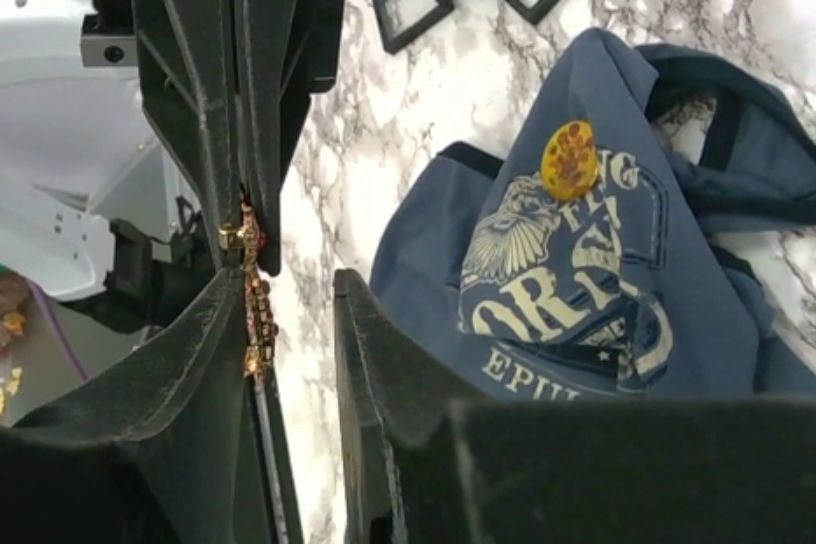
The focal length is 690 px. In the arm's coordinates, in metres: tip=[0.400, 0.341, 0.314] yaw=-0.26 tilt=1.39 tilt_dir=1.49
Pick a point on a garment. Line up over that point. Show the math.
Garment: pixel (592, 294)
Where the gripper would land: (715, 416)
Error right in the picture ≈ -0.025 m
Error up in the picture ≈ 0.055 m
Picture right, in the arm's axes = (cos(yaw), sin(yaw)) = (cos(-0.26), sin(-0.26)) = (0.966, -0.257)
Picture up, in the arm's axes = (-sin(yaw), cos(yaw)) = (0.257, 0.966)
Move = error right × picture right + error up × picture up = -0.025 × (0.966, -0.257) + 0.055 × (0.257, 0.966) = (-0.010, 0.060) m
New position = tip + move = (0.400, 0.341) + (-0.010, 0.060) = (0.390, 0.401) m
Length of the move = √((-0.010)² + 0.060²) = 0.061 m
Lined up already (within 0.02 m)? 0.061 ≥ 0.02, so no
